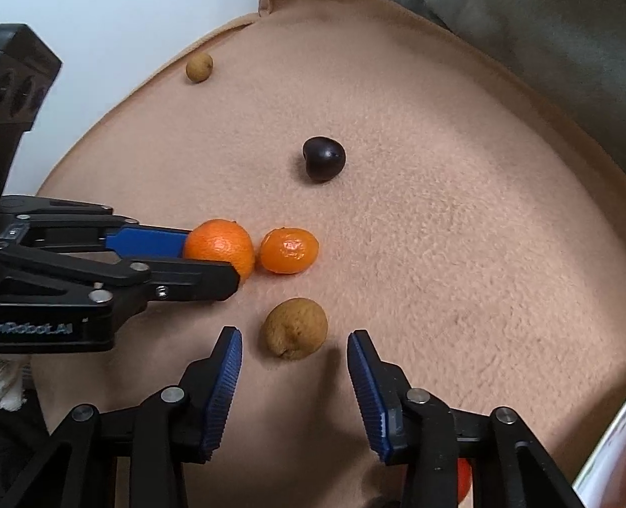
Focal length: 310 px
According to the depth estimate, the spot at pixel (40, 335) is 0.06 m from the camera.
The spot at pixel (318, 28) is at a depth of 0.22 m.
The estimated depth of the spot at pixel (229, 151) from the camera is 0.19 m.
